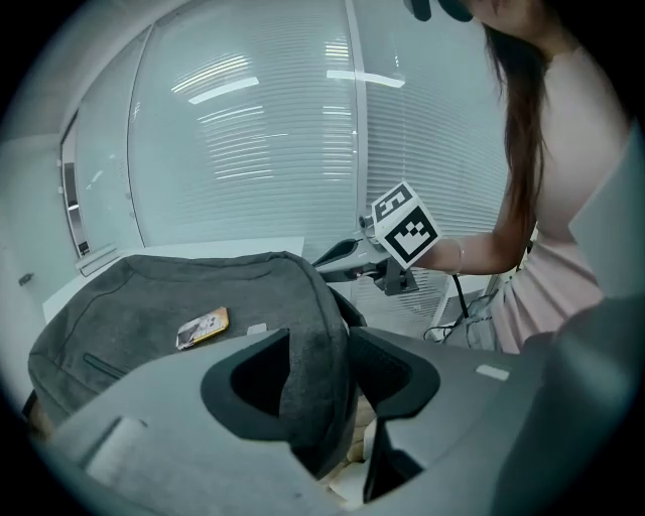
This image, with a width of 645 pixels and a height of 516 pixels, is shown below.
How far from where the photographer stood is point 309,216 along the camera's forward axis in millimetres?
552

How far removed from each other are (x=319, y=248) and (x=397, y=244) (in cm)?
45.1

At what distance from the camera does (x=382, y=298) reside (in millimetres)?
711

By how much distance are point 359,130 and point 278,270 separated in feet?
1.71

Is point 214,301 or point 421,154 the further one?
point 421,154

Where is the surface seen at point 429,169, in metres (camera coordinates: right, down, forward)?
(0.425, -0.336, 0.471)

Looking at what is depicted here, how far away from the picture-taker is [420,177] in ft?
1.59

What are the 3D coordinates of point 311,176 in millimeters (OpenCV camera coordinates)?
(-32, -276, 496)

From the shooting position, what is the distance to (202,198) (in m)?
0.50

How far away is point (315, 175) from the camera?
1.622ft

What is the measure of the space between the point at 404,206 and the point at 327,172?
16.50 inches

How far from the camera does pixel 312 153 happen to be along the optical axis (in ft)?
1.52

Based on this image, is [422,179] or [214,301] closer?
[214,301]

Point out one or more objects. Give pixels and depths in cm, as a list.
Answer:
- bag (312, 383): 9.7 cm

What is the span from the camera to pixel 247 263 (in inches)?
10.19

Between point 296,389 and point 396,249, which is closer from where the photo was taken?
point 296,389

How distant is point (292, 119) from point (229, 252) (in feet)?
1.63

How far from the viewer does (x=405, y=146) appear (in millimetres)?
440
